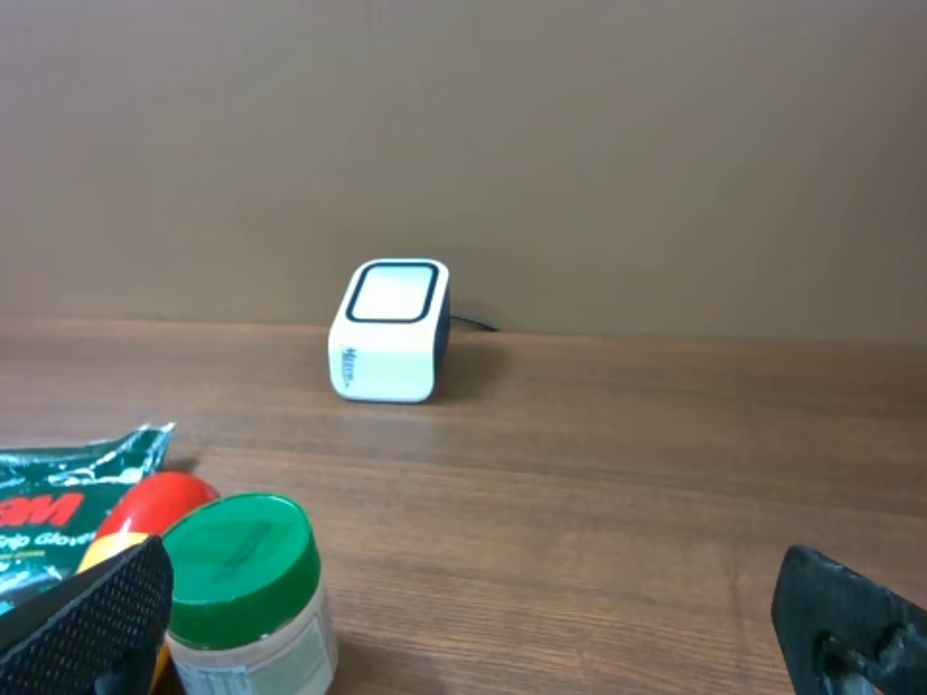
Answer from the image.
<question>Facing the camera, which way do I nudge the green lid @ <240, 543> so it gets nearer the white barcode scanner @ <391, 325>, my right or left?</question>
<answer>left</answer>
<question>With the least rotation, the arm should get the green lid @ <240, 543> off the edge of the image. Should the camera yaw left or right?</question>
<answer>right</answer>
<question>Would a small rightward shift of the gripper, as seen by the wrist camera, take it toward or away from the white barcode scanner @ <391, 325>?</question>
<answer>away from</answer>
